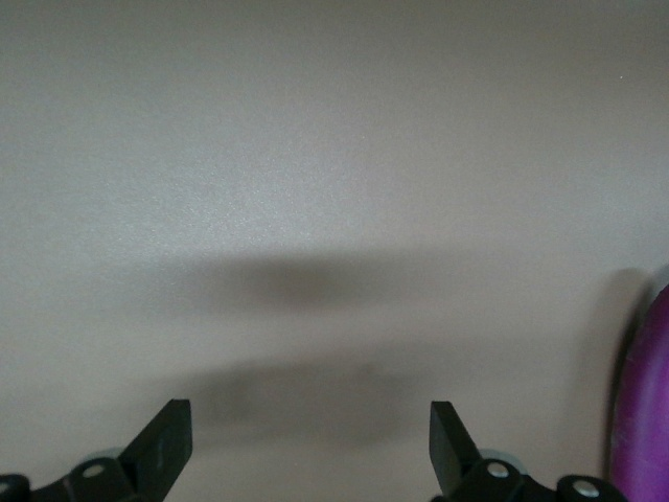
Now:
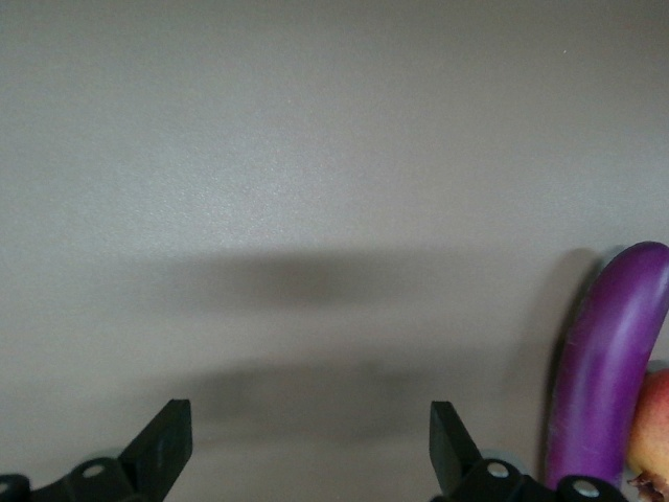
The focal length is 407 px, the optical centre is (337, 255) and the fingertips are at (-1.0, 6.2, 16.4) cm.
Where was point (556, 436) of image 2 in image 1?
[617, 449]
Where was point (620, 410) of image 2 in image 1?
out of view
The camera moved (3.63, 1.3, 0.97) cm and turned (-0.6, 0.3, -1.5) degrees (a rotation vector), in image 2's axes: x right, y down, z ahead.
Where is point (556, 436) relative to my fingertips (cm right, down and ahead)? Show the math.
In image 1: (617, 449)
Lens distortion: small
Without the rotation = (617, 449) rotated by (0.6, -0.3, 1.5) degrees = (607, 450)
Disparity in x = 607 - 556 = 51 px
Pixels from centre = 607 - 337 = 270 px
Depth = (focal length · move right - pixels from centre · move ahead) / disparity = (407 · 3.63 - 270 · 0.97) / 51 = (1477.41 - 261.9) / 51 = 1215.51 / 51 = 23.8 cm
Right of the camera ≈ 12.9 cm
Down from the camera ≈ 10.8 cm
Offset = (right, down, depth) - fingertips = (12.9, 10.8, 23.8) - (-1.0, 6.2, 16.4) = (13.9, 4.6, 7.4) cm
Is that point where the fingertips would close? no
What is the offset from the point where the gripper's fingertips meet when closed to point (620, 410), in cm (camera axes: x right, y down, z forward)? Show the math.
In image 1: out of view, so can't triangulate
Depth ≈ 21.5 cm
Right of the camera ≈ 15.1 cm
Down from the camera ≈ 8.3 cm
Offset = (right, down, depth) - fingertips = (15.1, 8.3, 21.5) - (-1.0, 6.2, 16.4) = (16.1, 2.1, 5.1) cm
Is that point where the fingertips would close? no
